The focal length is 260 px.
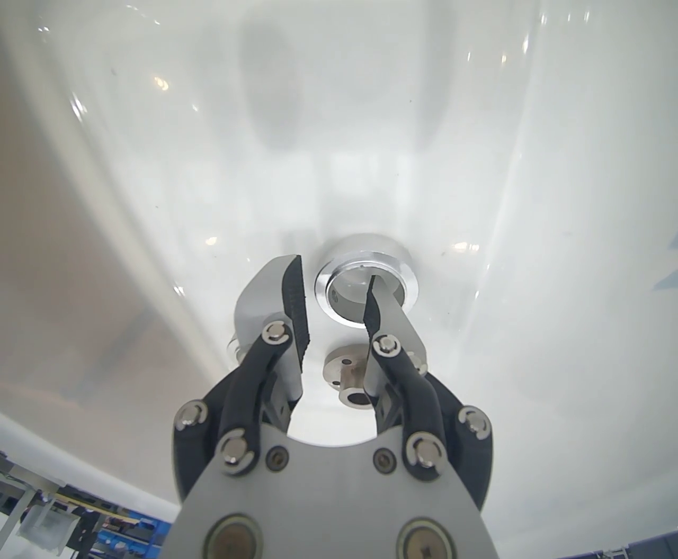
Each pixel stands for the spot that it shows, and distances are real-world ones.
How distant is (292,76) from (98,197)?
0.359ft

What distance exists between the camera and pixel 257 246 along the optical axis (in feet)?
0.419

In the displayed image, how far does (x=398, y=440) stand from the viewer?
62 mm

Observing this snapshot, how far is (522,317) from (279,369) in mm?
137

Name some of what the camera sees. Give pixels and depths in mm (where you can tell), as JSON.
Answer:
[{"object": "shiny metal ring", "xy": [340, 308]}, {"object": "white tray", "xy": [477, 158], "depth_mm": 93}, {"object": "small flanged hub", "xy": [342, 378], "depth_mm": 170}]

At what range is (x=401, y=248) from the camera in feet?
0.389

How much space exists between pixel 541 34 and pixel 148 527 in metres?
6.032

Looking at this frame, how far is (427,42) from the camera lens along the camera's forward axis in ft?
0.242

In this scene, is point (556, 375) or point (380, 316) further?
point (556, 375)

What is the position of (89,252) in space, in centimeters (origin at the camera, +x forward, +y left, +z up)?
(12.5, 12.5, 1.6)

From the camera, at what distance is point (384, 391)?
8.0 centimetres

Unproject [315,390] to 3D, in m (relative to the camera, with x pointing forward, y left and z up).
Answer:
(0.212, 0.012, -0.091)

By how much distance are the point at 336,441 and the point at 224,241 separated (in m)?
0.254

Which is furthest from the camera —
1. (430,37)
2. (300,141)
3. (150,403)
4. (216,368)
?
(216,368)

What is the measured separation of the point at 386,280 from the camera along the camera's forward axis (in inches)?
4.96

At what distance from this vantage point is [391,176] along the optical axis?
10.0 centimetres

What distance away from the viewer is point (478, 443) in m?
0.065

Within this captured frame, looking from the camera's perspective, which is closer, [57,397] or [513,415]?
[57,397]
